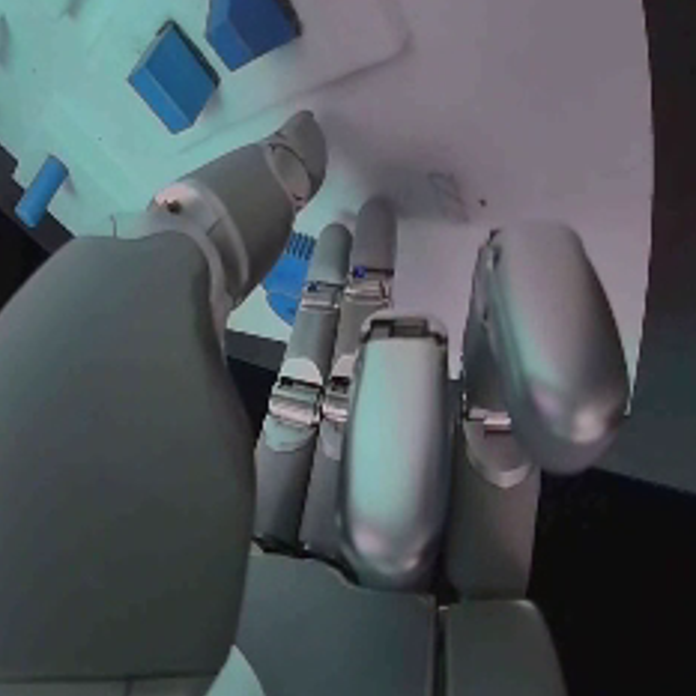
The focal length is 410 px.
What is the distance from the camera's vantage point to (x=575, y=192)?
10.7cm

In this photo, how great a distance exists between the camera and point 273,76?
0.348ft

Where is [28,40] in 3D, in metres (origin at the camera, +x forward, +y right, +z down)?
(0.124, -0.141, -0.118)

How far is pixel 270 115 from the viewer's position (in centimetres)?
12.8

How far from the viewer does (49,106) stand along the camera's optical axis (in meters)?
0.164

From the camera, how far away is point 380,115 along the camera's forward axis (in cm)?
11.4

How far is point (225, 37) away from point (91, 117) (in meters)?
0.138

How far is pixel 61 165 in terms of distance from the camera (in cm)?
19.0

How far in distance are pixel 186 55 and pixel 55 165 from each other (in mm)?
154

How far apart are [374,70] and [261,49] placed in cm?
3.4

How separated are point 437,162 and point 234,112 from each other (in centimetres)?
6.8

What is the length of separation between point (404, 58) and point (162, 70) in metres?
0.068

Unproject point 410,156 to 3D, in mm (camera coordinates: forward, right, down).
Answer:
(123, 21, -47)

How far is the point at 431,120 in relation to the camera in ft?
0.359

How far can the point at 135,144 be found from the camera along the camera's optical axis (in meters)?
0.171

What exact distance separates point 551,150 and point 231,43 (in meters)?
0.084

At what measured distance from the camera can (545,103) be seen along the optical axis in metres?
0.091

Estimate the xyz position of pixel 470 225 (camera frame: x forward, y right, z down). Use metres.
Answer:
(0.137, 0.043, -0.032)
